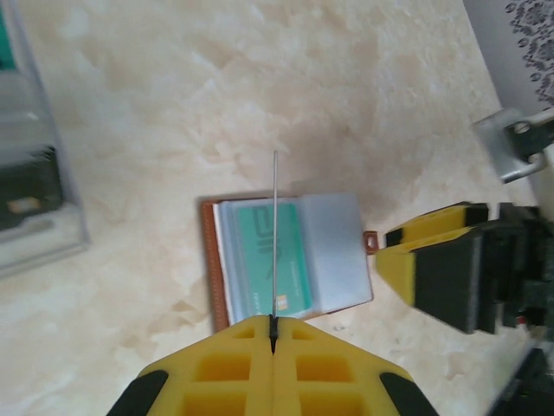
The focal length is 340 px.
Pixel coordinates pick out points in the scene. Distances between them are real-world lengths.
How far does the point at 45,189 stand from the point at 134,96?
102 millimetres

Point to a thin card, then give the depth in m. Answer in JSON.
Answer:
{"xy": [293, 251], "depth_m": 0.271}

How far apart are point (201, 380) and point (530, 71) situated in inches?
27.47

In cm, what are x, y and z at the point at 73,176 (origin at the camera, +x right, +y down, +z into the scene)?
(-12.3, -2.1, 21.0)

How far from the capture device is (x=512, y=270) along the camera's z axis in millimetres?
183

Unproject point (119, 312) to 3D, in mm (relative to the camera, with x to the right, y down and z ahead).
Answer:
(-94, 63, 210)

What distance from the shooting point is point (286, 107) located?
31.1cm

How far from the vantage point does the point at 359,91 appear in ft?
1.219

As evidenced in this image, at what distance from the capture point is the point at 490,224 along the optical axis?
0.194 m

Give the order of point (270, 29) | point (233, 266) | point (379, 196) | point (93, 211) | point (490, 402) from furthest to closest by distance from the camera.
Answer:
point (490, 402)
point (379, 196)
point (270, 29)
point (233, 266)
point (93, 211)

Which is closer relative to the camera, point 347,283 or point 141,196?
point 141,196

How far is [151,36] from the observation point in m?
0.254

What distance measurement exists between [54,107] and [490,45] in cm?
66.2

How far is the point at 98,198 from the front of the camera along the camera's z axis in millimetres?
215

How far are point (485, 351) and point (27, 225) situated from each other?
0.482 m

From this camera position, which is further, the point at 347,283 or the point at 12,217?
the point at 347,283

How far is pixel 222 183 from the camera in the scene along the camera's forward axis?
264 millimetres

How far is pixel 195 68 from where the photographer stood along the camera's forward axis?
26.9cm
